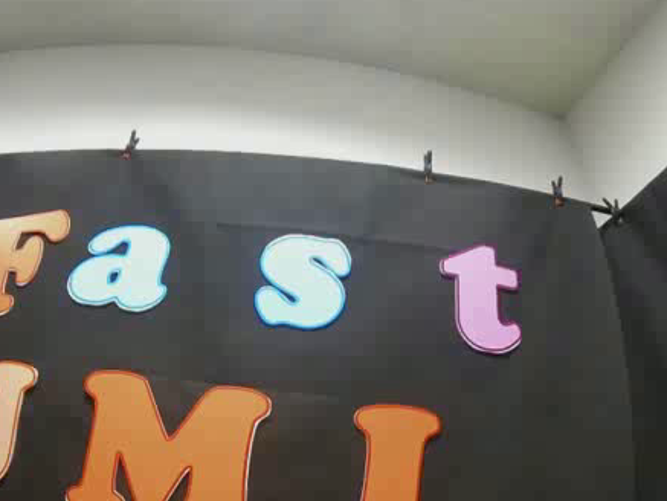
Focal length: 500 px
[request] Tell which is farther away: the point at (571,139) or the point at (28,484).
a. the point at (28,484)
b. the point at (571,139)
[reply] b.
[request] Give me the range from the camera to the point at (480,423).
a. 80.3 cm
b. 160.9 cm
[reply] a.
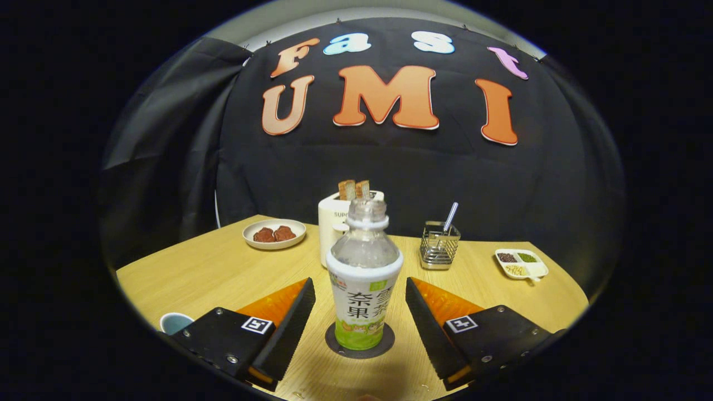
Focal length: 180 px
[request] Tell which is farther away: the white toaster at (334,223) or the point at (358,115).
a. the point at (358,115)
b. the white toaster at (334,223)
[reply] a.
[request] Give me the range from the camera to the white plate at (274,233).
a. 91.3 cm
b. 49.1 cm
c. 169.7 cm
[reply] b.
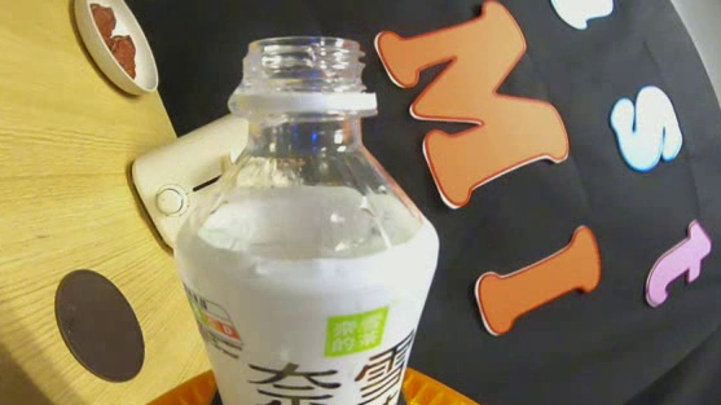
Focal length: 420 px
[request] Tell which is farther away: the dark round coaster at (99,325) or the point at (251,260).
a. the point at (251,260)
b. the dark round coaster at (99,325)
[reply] b.
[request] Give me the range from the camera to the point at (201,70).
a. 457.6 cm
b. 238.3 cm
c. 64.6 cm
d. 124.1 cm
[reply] c.
